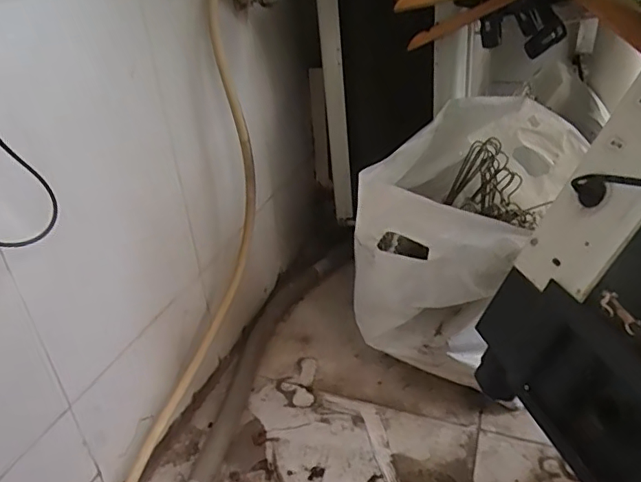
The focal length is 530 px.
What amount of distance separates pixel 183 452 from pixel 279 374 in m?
0.22

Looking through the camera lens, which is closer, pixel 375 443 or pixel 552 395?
pixel 552 395

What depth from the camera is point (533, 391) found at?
0.54 m

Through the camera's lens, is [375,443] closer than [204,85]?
Yes

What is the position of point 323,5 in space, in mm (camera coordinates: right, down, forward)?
(6, -453, 1020)

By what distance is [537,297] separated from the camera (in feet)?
1.82

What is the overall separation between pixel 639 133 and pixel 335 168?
75.7 centimetres

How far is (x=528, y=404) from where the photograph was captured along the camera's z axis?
21.32 inches

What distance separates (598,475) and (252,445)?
541 millimetres

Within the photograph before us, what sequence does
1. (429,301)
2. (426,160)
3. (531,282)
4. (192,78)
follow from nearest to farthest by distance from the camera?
(531,282) < (429,301) < (426,160) < (192,78)

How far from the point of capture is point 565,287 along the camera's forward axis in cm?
53.2

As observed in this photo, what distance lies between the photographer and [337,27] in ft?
3.38

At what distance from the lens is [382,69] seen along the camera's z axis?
1.06 m

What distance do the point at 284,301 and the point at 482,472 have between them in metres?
0.56

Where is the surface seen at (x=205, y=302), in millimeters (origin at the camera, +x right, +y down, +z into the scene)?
(-202, 108, 928)

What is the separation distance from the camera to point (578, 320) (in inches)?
20.24

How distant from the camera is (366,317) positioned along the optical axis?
0.85 metres

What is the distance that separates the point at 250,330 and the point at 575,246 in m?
0.75

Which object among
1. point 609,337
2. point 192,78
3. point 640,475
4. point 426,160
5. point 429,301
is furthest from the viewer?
point 192,78

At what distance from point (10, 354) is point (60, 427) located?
132 mm

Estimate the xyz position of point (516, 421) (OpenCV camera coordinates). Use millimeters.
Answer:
(325, 298, 877)

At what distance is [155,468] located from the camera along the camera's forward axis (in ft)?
2.71

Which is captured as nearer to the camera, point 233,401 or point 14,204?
point 14,204
